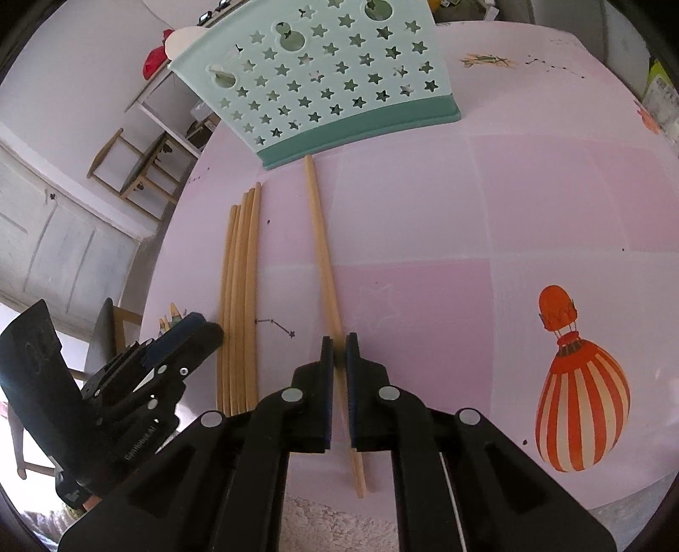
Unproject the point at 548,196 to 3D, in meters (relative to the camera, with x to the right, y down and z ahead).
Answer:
(0.127, -0.050, 0.112)

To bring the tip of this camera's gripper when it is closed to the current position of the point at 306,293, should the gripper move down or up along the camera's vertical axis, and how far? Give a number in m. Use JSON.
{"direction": "up", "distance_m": 0.029}

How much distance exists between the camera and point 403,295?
0.13m

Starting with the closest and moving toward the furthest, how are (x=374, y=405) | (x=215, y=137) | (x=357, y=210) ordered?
(x=374, y=405), (x=357, y=210), (x=215, y=137)

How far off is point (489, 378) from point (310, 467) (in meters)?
0.10

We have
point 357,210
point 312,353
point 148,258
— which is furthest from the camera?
point 148,258

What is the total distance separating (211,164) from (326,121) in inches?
8.52

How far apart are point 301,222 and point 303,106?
0.308ft

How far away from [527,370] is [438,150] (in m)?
0.15

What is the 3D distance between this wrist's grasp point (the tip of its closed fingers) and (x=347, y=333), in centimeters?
1.3

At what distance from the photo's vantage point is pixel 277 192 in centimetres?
21.1

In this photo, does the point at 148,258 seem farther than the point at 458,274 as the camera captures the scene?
Yes

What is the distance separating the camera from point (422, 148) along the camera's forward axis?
0.16 metres

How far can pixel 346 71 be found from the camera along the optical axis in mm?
137

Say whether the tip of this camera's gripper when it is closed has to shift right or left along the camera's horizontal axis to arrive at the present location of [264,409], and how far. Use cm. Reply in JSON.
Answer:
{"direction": "left", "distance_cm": 2.4}

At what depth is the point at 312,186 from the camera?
0.621ft

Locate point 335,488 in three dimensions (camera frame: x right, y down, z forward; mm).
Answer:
(-1, 111, 106)

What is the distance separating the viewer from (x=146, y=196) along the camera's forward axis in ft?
4.50

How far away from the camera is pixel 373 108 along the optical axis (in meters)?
0.17

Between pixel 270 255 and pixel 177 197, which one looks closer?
pixel 270 255

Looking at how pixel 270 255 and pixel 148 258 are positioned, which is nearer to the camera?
pixel 270 255

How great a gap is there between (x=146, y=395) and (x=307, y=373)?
3.70 inches

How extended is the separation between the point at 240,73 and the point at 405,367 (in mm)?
218

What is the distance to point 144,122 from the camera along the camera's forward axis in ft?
4.10

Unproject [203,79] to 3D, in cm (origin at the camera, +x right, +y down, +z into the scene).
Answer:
(-10.1, -15.2, 13.4)

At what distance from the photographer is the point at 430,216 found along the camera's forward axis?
0.14 metres

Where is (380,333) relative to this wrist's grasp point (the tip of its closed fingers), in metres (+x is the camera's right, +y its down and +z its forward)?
(0.021, -0.009, 0.002)
